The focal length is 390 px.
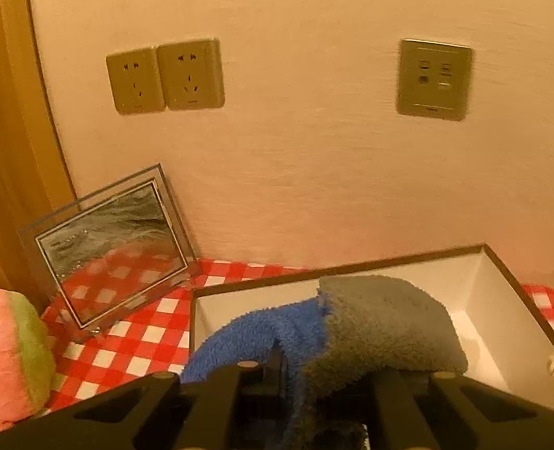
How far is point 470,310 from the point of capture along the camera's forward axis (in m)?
0.456

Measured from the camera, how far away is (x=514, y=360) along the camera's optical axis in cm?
35.4

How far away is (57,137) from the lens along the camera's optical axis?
0.558 metres

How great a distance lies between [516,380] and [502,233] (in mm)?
211

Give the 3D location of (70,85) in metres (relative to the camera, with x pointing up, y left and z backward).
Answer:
(0.214, 0.315, -0.502)

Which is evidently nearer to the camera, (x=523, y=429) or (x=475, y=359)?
(x=523, y=429)

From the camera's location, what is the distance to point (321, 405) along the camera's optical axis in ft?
0.310

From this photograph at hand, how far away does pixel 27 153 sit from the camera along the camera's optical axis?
0.493 m

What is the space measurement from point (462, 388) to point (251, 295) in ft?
1.085

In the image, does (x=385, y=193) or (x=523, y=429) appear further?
(x=385, y=193)

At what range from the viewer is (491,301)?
0.403 meters

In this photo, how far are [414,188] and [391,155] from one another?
55 mm

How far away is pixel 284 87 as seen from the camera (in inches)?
17.54

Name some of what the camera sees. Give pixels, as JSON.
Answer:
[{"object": "blue-and-grey towel", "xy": [369, 334]}]

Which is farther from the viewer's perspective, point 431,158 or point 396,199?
point 396,199

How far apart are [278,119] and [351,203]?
0.483 feet

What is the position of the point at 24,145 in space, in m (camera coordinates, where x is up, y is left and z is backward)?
(0.126, 0.381, -0.485)

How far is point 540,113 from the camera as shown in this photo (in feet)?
1.226
